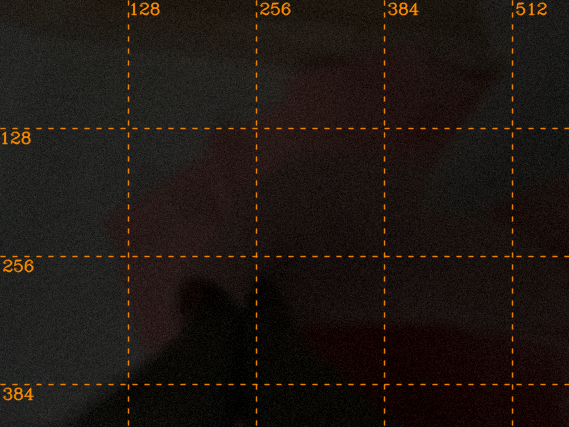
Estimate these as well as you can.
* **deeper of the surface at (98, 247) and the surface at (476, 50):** The surface at (98, 247).
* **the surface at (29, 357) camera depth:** 543 millimeters.
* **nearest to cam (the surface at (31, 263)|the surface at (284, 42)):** The surface at (284, 42).
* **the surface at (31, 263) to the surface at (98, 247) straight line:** 64 millimeters.
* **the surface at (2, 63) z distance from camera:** 595 millimeters.
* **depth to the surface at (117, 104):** 544 millimeters.
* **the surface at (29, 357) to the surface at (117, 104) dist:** 198 millimeters.
